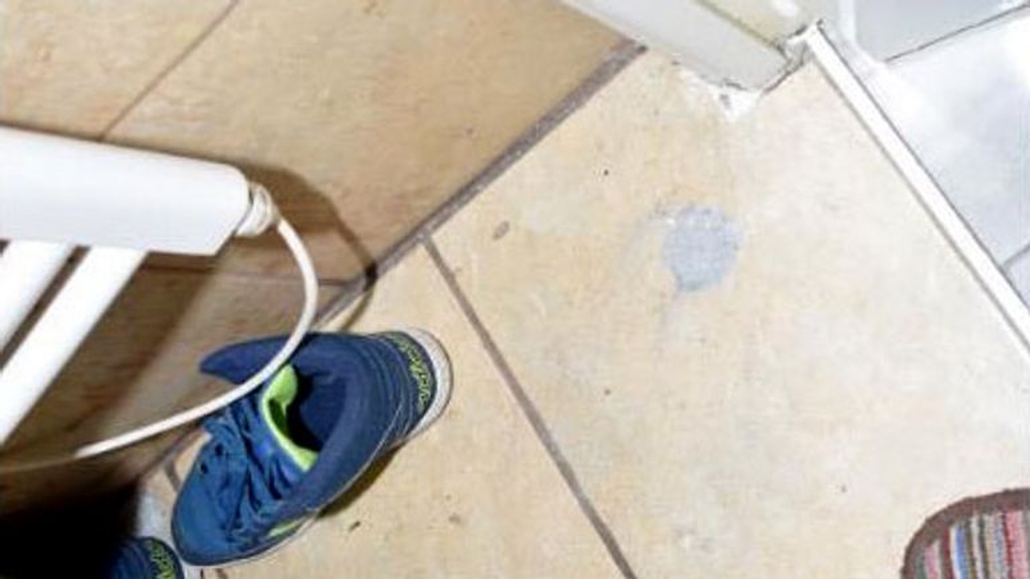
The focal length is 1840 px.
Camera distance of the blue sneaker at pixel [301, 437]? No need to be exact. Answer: Around 1.5 metres
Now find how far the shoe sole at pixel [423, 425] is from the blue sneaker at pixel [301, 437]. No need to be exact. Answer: Around 0.1 metres
